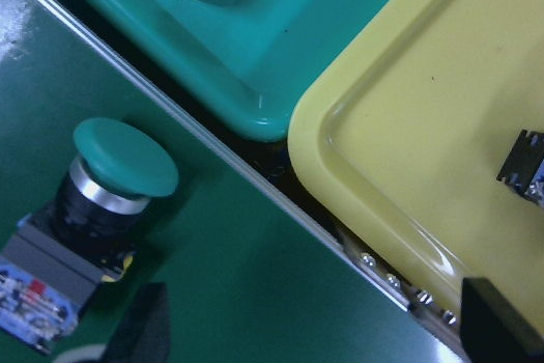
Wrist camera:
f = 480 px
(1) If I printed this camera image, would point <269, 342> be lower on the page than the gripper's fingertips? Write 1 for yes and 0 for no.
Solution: 1
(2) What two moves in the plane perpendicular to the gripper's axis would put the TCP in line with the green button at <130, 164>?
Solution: 61 mm left / 41 mm up
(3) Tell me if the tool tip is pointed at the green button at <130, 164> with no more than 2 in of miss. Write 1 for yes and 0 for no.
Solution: 0
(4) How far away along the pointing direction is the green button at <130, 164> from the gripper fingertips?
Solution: 9 mm
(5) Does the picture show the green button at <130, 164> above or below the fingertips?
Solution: above
